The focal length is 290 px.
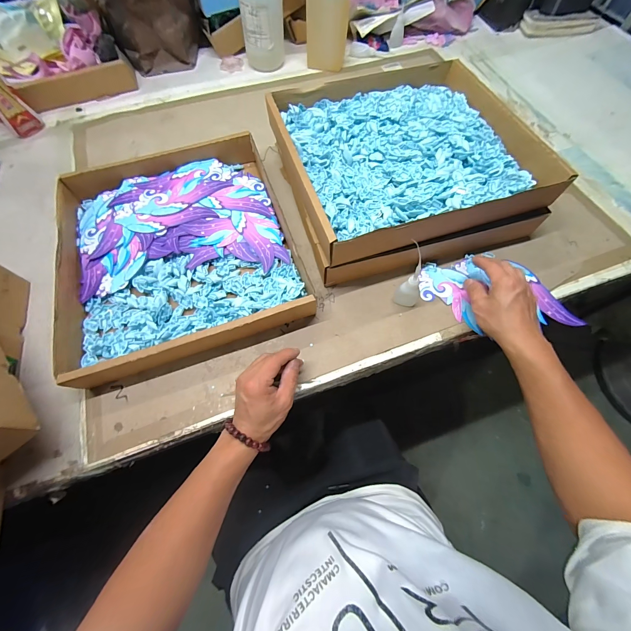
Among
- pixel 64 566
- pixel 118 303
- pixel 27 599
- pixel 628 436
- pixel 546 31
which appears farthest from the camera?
pixel 628 436

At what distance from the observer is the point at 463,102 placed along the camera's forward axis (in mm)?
531

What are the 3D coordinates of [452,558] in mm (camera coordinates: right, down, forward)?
(136, 242, 288)

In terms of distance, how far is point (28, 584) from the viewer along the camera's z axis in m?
0.616

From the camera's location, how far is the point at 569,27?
0.756 meters

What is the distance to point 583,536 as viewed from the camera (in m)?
0.274

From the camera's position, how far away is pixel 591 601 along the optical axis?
0.680 ft

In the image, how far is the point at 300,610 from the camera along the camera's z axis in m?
0.273

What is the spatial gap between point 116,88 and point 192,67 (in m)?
0.185

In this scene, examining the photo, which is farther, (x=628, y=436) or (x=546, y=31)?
(x=628, y=436)

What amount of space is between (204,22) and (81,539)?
1.326 metres

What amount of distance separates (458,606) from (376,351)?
0.870 ft

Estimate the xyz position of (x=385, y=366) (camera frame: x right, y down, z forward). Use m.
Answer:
(0.103, 0.076, 0.430)

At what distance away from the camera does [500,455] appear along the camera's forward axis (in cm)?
97.3

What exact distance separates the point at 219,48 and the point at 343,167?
56.4cm

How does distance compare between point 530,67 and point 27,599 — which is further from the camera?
point 530,67

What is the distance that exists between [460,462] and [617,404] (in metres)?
0.650

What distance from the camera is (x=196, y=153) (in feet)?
1.775

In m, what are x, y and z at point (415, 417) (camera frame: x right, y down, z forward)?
(0.348, 0.355, 1.013)

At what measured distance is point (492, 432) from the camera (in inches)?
39.55

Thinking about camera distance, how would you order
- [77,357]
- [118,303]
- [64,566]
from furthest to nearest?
[64,566] → [118,303] → [77,357]

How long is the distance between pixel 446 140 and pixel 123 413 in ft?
2.110
